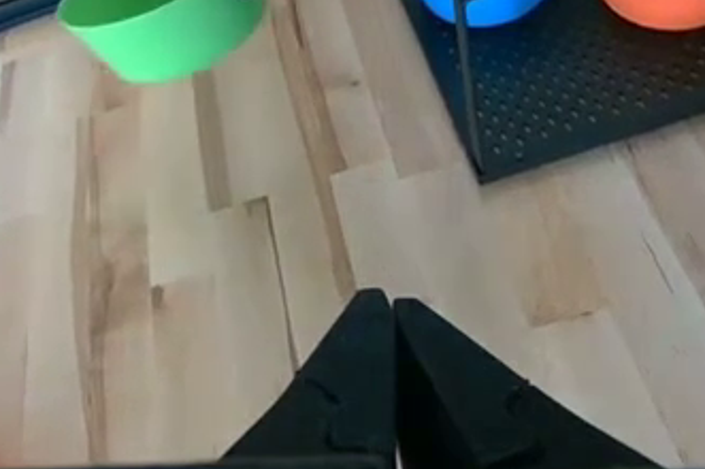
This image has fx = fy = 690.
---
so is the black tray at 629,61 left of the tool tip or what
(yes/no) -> No
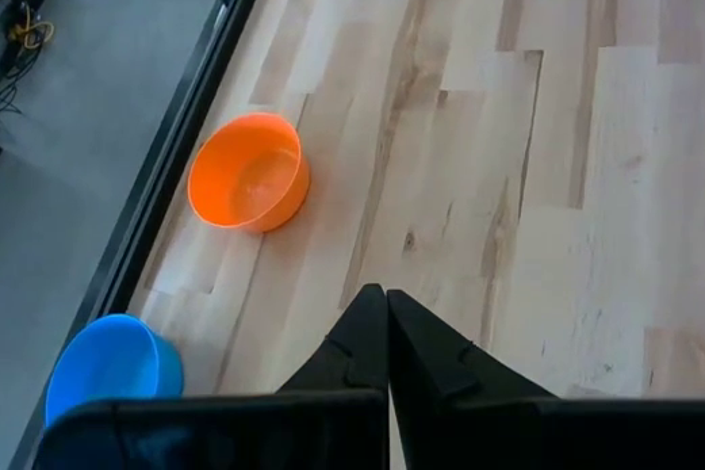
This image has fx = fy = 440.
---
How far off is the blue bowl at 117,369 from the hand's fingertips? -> Around 40.0 cm
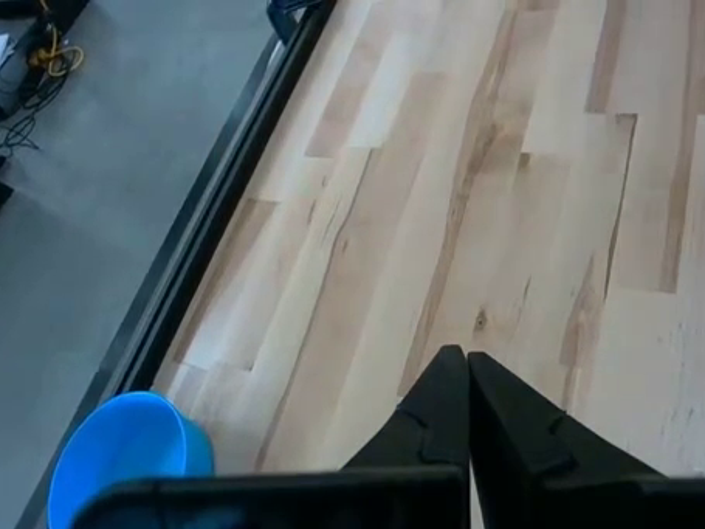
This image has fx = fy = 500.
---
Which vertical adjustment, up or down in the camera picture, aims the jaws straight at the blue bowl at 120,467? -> Down
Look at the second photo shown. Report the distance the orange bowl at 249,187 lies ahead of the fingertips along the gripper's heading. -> Around 34.5 cm
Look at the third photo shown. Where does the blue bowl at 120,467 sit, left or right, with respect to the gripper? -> Left
